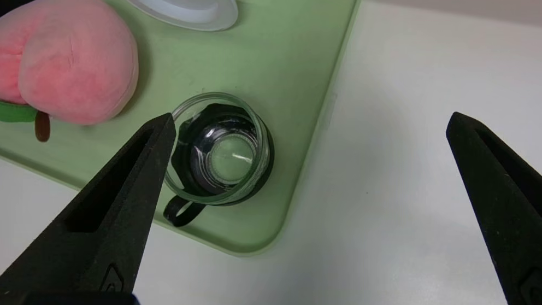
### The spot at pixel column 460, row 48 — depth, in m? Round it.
approx. 0.26 m

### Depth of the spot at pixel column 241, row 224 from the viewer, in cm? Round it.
approx. 27 cm

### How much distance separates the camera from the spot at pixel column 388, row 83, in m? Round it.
approx. 0.27 m

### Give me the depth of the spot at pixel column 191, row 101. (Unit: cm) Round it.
approx. 25 cm

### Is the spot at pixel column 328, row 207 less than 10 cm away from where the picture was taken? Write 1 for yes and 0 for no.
0

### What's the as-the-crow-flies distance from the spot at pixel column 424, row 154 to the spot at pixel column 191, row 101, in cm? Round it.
approx. 17 cm

